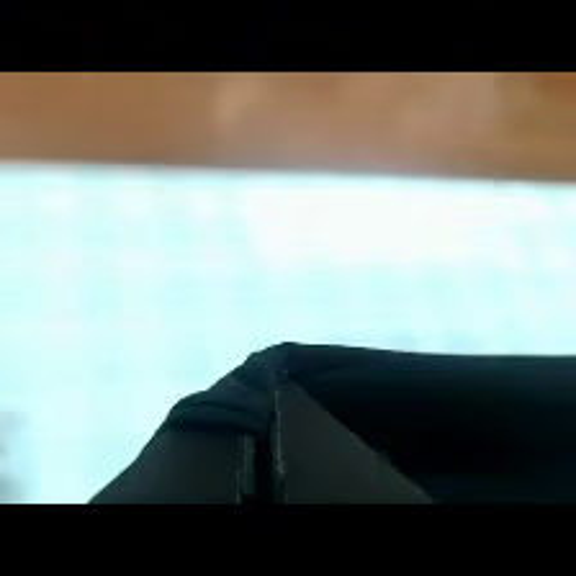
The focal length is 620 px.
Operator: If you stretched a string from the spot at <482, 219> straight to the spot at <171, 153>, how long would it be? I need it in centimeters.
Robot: 38.8 centimeters
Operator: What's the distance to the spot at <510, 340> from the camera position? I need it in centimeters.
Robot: 69.4 centimeters
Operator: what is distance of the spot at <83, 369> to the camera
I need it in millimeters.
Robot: 527 millimeters
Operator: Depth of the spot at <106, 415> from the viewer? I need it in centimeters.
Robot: 51.4 centimeters
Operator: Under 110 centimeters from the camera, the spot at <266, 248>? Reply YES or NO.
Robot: YES
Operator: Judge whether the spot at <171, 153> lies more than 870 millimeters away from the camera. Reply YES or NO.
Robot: NO
